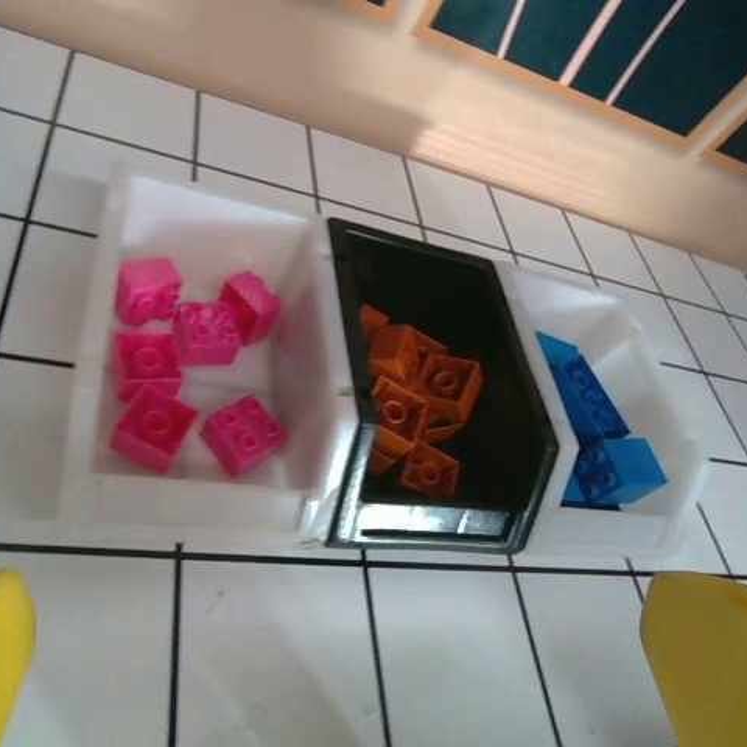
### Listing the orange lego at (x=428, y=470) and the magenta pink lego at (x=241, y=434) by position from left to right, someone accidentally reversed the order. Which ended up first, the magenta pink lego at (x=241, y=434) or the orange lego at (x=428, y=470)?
the orange lego

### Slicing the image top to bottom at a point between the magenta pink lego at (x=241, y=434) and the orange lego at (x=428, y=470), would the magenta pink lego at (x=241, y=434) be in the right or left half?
left

